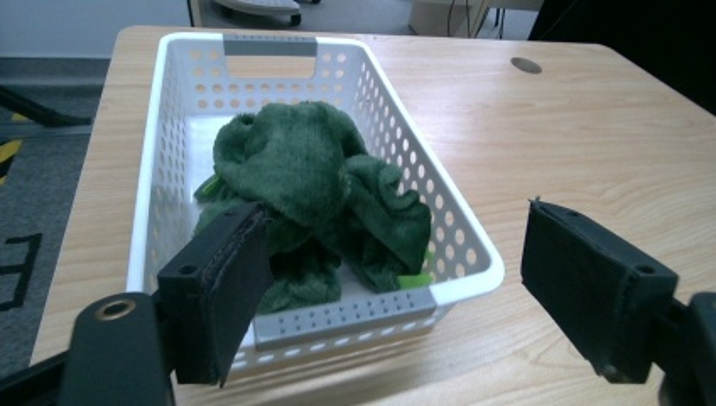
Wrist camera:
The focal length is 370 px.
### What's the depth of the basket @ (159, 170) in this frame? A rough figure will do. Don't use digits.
two hundred six millimetres

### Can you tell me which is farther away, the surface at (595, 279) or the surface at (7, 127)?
the surface at (7, 127)

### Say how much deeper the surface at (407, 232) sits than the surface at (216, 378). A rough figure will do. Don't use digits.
one hundred fifty-seven millimetres

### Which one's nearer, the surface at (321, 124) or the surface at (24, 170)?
the surface at (321, 124)

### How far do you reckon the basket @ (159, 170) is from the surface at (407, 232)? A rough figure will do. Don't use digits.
one hundred forty-nine millimetres

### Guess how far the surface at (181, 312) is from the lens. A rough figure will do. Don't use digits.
sixty-five millimetres

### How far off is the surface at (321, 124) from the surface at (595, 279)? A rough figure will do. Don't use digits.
one hundred fifty-seven millimetres

